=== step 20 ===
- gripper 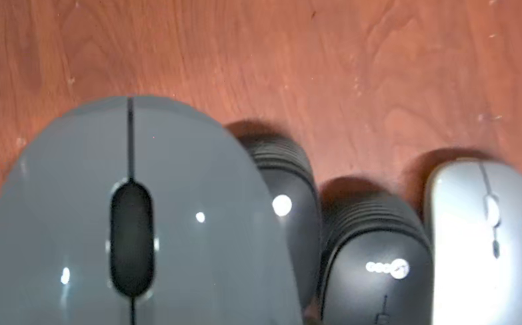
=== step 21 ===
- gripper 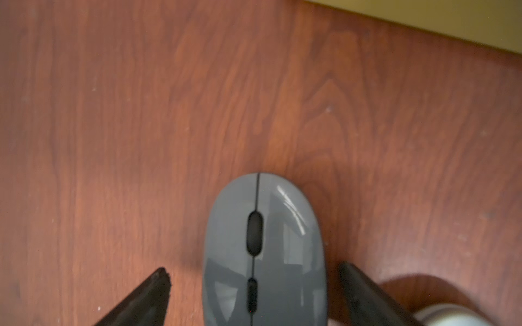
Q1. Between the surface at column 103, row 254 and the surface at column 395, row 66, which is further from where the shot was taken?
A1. the surface at column 103, row 254

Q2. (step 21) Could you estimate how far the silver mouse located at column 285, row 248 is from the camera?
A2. 86 millimeters

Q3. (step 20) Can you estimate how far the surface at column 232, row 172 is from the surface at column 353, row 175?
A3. 209 millimeters

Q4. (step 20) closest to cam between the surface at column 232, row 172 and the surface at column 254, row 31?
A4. the surface at column 232, row 172

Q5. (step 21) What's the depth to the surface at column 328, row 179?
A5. 93 millimeters

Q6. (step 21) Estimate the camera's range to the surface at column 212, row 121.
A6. 108 millimeters

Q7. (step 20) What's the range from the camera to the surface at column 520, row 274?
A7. 290 millimeters

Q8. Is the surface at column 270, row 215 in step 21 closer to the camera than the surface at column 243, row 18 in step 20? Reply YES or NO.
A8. YES

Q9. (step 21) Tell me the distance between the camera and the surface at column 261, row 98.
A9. 99 millimeters

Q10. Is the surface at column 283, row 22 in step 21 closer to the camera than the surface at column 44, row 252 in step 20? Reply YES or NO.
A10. NO

